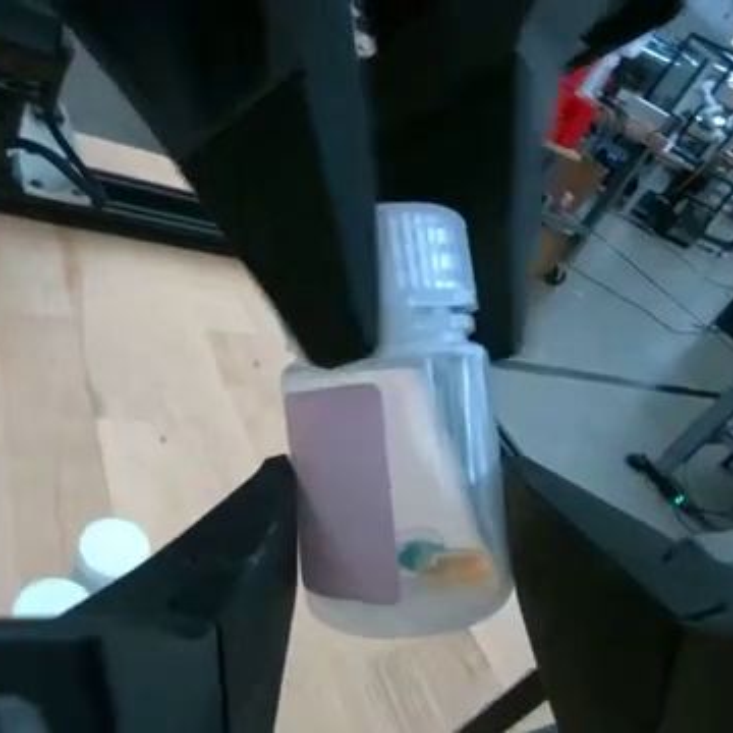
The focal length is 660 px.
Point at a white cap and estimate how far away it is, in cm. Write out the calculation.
Pixel: (115, 542)
Endpoints: (75, 570), (139, 527)
Span in the image = sqrt((139 - 75)^2 + (570 - 527)^2) = 77 px
True span ≈ 2.7 cm
Distance = focal length * true span / span in the image = 660 * 2.7 / 77 = 23.1 cm
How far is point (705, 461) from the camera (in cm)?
279.1
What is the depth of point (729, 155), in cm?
536.2
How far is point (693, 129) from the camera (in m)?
5.444
